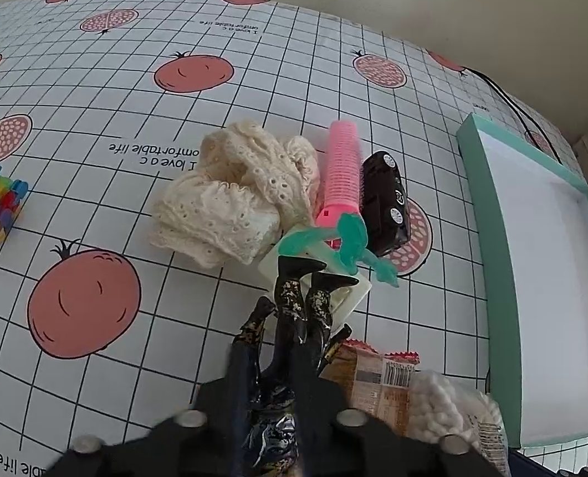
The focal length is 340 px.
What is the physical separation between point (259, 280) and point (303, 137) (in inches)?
5.05

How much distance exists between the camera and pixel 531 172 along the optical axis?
346 mm

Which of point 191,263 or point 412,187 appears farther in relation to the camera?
point 412,187

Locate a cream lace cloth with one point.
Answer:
[235, 197]

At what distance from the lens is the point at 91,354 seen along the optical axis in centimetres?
15.0

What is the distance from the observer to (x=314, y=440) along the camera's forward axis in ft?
0.230

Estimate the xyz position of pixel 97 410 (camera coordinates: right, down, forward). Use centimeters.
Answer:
(-9.9, 8.6, 13.6)

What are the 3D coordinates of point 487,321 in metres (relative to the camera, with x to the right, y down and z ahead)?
(0.152, 0.060, 0.230)

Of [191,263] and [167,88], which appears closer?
[191,263]

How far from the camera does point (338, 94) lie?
0.314 m

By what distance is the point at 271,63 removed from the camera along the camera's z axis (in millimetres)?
319

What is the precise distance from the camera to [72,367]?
14.3 centimetres

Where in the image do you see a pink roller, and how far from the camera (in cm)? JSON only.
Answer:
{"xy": [343, 169], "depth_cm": 23.2}

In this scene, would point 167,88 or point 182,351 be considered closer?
point 182,351

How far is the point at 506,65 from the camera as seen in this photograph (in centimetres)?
53.5

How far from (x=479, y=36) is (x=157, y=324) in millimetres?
725

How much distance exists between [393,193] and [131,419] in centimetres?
20.8

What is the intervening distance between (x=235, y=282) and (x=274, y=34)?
0.323 m

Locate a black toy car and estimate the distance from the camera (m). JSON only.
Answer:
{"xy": [387, 197], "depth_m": 0.223}

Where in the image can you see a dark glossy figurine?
(296,324)

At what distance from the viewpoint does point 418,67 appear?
41.0cm
